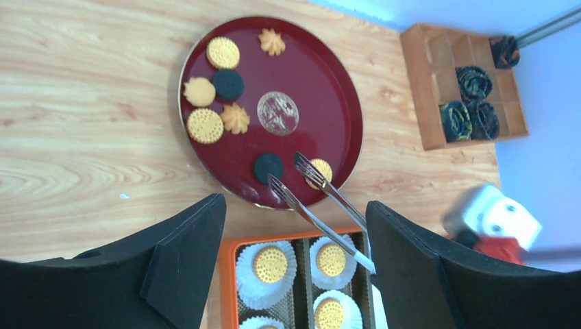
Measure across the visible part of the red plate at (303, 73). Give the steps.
Physical size ~ 29.8 cm
Edge pixels: (228, 22), (314, 203)
Apparent size = sqrt((314 - 228)**2 + (203 - 22)**2) = 200 px
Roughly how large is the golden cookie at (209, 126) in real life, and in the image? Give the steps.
Physical size ~ 4.7 cm
Edge pixels: (186, 126), (223, 126)
Apparent size = 223 - 186 = 37 px
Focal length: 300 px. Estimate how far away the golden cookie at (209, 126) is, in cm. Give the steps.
Distance = focal length * physical size / apparent size = 300 * 4.7 / 37 = 38.1 cm
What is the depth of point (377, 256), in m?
0.13
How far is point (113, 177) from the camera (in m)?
0.35
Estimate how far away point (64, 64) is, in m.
0.34
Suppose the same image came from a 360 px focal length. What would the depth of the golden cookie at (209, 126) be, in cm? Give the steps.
Distance = focal length * physical size / apparent size = 360 * 4.7 / 37 = 45.7 cm
